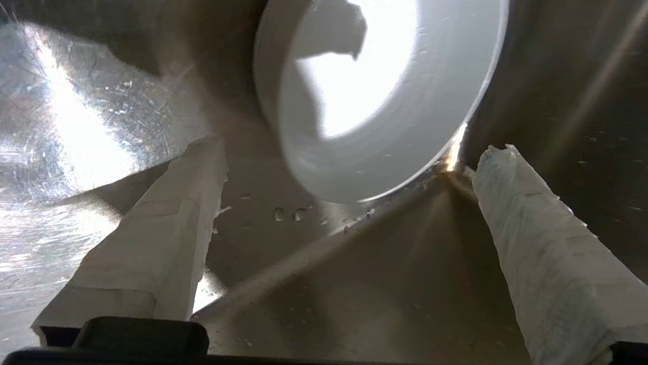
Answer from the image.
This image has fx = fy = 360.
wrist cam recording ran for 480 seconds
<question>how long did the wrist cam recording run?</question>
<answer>480 seconds</answer>
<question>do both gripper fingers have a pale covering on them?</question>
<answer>yes, both do</answer>
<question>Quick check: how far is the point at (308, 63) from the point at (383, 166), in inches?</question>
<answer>About 2.7 in.</answer>
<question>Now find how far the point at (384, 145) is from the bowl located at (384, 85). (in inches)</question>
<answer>About 1.3 in.</answer>
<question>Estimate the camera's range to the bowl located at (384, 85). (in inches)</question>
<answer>About 7.9 in.</answer>
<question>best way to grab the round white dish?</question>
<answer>pinch it gently by the rim</answer>
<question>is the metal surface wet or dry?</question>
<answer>It's wet, with a few droplets on it.</answer>
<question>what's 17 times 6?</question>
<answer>102</answer>
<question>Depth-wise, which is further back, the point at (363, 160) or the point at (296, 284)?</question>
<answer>The point at (296, 284).</answer>
